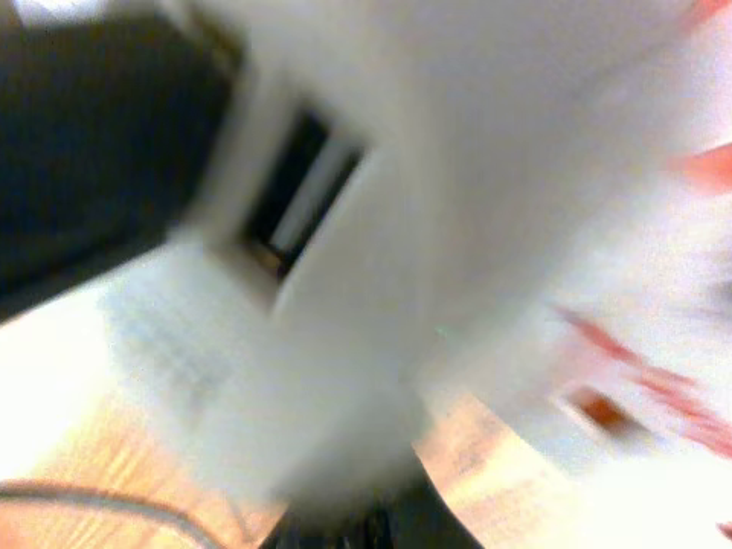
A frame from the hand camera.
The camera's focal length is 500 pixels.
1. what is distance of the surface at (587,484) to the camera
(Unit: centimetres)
10.5 centimeters.
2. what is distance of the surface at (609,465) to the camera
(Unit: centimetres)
9.8 centimeters.
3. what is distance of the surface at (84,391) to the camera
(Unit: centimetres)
20.2 centimeters.
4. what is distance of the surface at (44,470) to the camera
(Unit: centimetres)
27.4 centimeters.
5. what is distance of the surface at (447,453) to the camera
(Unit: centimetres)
12.0 centimeters.
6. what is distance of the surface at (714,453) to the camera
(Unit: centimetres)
8.5 centimeters.
